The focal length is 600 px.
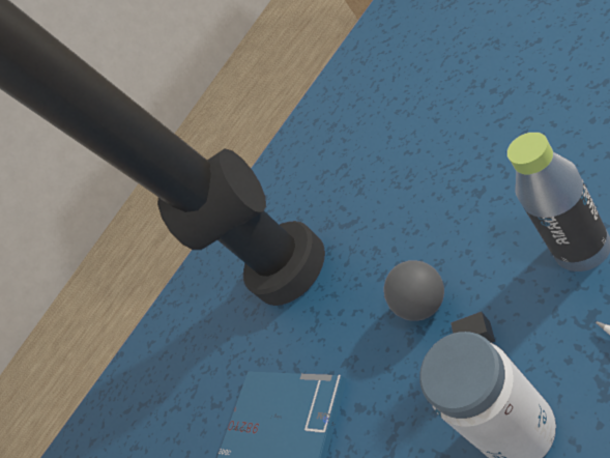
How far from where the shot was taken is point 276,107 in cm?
289.4

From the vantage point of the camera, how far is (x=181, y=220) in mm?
624

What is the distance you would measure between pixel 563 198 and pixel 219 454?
1.375ft

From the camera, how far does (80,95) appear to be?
500mm

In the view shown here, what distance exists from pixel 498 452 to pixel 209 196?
354 mm

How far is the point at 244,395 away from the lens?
650 millimetres

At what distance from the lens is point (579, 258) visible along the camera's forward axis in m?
0.49

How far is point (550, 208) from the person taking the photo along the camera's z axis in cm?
45.2

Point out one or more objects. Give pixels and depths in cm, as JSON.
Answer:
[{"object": "jar", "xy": [487, 400], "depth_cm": 37.9}, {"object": "ball", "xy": [413, 290], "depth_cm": 54.1}, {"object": "bottle", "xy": [558, 204], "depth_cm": 44.8}]

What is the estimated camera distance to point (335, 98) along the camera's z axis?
912 millimetres

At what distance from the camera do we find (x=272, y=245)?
67.6 centimetres

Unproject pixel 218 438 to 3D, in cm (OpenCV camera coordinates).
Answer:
(-9.3, 22.3, 65.1)

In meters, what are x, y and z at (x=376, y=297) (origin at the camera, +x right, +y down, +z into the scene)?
(0.075, 0.072, 0.631)

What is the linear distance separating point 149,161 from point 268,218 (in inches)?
6.53

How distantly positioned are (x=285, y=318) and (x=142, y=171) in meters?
0.24
